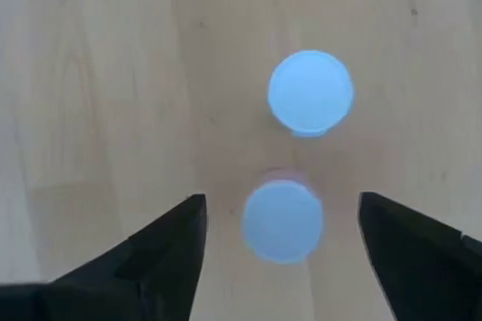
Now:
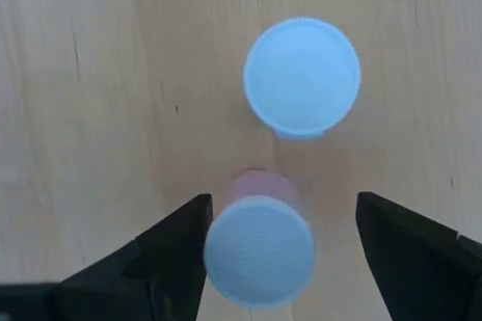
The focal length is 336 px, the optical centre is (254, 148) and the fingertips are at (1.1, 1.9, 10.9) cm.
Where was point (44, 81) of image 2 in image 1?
[110, 105]
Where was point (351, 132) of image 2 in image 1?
[354, 135]
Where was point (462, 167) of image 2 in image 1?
[450, 163]
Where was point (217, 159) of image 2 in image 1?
[247, 161]
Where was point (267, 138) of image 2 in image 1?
[286, 142]
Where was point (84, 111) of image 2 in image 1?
[141, 128]
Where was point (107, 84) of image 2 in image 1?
[158, 106]
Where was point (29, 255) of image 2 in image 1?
[95, 247]
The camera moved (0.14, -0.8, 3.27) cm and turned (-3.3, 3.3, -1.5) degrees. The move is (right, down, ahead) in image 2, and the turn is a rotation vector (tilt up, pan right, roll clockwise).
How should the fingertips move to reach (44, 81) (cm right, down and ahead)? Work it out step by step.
Match in image 1: (110, 105)
Lens distortion: small
With the camera's turn undone = (110, 105) rotated by (3.3, -3.3, 1.5) degrees = (86, 80)
Parallax in x = 86 - 44 = 42 px
Pixels from centre = 86 - 254 = -168 px
Depth = (focal length · move right - pixels from centre · move ahead) / parallax = (336 · 0.14 - (-168) · 3.27) / 42 = (47.04 - (-549.36)) / 42 = 596.4 / 42 = 14.2 cm
Right of the camera = (x - centre x) · depth / focal length = (44 - 254) · 14.2 / 336 = -8.9 cm
Down from the camera = (y - centre y) · depth / focal length = (81 - 148) · 14.2 / 336 = -2.8 cm
Offset = (right, down, depth) - fingertips = (-8.9, -2.8, 14.2) - (1.1, 1.9, 10.9) = (-10.0, -4.7, 3.3) cm
Between the fingers? no
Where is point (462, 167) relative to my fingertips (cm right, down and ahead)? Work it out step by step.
Match in image 1: (450, 163)
Lens distortion: small
With the camera's turn undone = (450, 163) rotated by (3.3, -3.3, 1.5) degrees = (424, 148)
Parallax in x = 424 - 462 = -38 px
Pixels from centre = 424 - 254 = 170 px
Depth = (focal length · move right - pixels from centre · move ahead) / parallax = (336 · 0.14 - 170 · 3.27) / (-38) = (47.04 - 555.9) / (-38) = -508.86 / (-38) = 13.4 cm
Right of the camera = (x - centre x) · depth / focal length = (462 - 254) · 13.4 / 336 = 8.3 cm
Down from the camera = (y - centre y) · depth / focal length = (167 - 148) · 13.4 / 336 = 0.8 cm
Offset = (right, down, depth) - fingertips = (8.3, 0.8, 13.4) - (1.1, 1.9, 10.9) = (7.2, -1.1, 2.5) cm
Between the fingers? no
